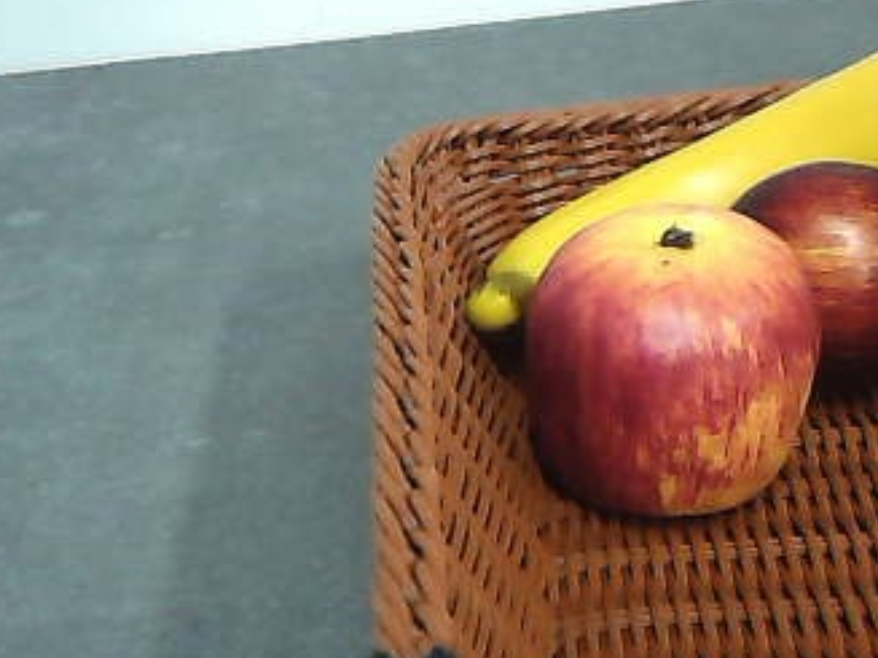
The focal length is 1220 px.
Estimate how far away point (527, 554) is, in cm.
28.6
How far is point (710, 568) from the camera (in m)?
0.29
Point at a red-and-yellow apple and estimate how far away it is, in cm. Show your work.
Position in the image: (669, 326)
Edges: (671, 205), (671, 514)
Size in the image = 514 - 205 = 309 px
Real size ~ 7.4 cm
Distance from the camera = focal length * real size / size in the image = 1220 * 7.4 / 309 = 29.2 cm
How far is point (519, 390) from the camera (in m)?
0.35
